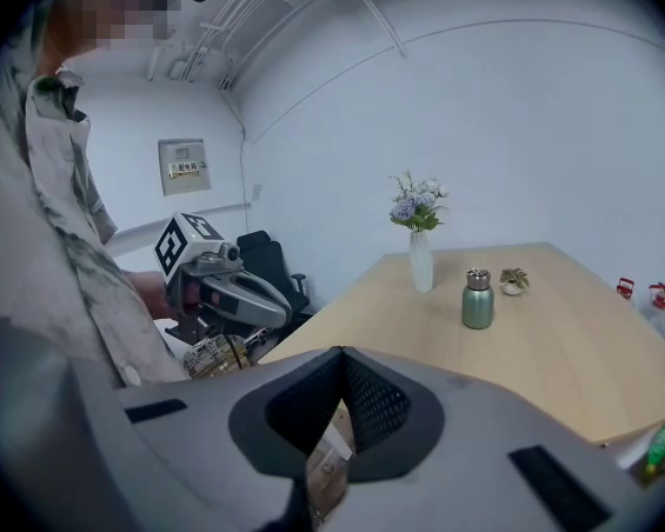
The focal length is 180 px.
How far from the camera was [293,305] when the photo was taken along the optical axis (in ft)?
5.313

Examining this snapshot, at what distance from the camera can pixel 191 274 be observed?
16.7 cm

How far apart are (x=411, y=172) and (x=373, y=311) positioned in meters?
0.924

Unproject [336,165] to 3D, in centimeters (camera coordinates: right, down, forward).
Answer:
(2.0, -77.2, 126.1)

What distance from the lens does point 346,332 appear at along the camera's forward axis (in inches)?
19.84

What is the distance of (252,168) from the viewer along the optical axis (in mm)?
1779

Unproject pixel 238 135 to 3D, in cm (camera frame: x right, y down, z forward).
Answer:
(-111.8, -150.8, 168.9)

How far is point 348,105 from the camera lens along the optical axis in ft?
3.377

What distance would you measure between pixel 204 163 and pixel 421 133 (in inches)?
77.99

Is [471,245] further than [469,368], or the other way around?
[471,245]

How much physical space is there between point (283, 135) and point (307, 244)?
42.19 inches

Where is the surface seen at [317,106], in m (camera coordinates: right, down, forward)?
(-0.142, -1.292, 1.160)

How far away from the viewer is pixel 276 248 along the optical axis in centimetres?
194.5

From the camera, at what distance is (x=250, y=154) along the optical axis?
1728 millimetres

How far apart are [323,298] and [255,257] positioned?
0.839m

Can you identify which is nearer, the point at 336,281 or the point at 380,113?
the point at 380,113

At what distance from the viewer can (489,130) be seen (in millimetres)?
636

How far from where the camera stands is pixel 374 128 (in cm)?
100.5

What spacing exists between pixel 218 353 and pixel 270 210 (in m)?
1.514

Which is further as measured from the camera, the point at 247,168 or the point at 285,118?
the point at 247,168

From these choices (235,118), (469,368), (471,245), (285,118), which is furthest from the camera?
(235,118)

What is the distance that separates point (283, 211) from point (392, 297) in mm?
1491

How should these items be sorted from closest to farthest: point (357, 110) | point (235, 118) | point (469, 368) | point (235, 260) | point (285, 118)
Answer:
point (235, 260)
point (469, 368)
point (357, 110)
point (285, 118)
point (235, 118)
